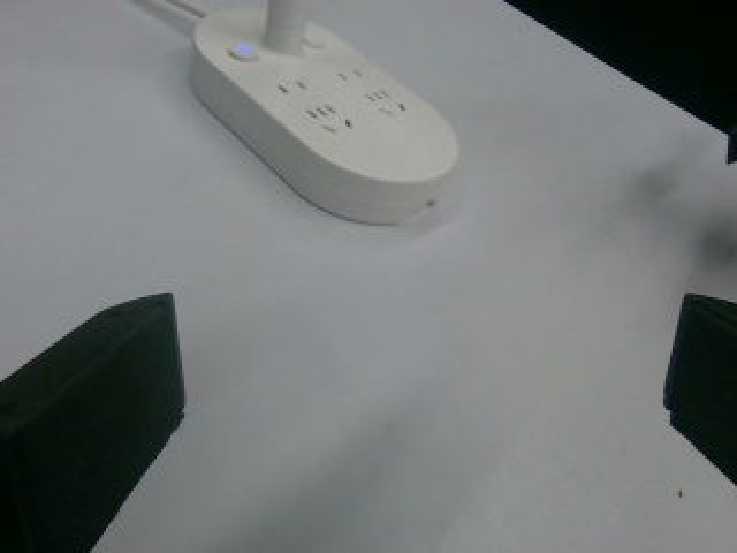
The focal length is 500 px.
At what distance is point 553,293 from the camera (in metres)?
0.269

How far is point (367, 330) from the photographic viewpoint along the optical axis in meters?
0.220

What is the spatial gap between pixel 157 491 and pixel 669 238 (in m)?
0.341

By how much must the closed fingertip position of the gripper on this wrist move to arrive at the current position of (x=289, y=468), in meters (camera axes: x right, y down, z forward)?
(-0.039, 0.059, 0.060)

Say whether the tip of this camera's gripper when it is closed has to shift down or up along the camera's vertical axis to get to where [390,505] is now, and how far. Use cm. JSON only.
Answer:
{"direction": "down", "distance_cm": 7.3}

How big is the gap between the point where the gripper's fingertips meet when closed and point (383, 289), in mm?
125

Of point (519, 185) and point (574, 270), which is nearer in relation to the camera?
point (574, 270)

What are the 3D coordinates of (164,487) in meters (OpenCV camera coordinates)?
(-0.065, 0.067, 0.159)

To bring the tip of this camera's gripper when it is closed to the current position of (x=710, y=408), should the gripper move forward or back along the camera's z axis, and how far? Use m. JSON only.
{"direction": "back", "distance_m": 0.036}

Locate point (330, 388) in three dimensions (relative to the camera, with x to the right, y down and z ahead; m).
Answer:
(-0.015, 0.044, 0.197)

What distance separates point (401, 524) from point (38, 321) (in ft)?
0.489

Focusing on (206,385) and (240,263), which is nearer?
(206,385)

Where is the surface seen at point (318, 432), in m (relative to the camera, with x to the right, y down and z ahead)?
(-0.018, 0.057, 0.184)

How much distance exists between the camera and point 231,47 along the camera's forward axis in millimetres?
281

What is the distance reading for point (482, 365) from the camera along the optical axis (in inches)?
8.83

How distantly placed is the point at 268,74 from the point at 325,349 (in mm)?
160

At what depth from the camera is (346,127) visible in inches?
10.32

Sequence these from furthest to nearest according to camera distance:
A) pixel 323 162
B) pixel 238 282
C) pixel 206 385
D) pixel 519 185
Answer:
pixel 519 185 > pixel 323 162 > pixel 238 282 > pixel 206 385

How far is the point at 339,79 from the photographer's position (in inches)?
11.47

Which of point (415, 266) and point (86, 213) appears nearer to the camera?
point (86, 213)

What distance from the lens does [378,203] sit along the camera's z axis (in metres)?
0.251

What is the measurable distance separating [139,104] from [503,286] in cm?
22.1

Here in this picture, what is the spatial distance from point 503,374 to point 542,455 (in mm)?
38

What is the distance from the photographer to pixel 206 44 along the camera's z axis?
0.279m

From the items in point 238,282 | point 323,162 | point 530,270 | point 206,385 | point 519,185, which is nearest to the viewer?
point 206,385

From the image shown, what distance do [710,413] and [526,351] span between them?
161 mm

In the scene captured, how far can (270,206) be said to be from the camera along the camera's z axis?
253mm
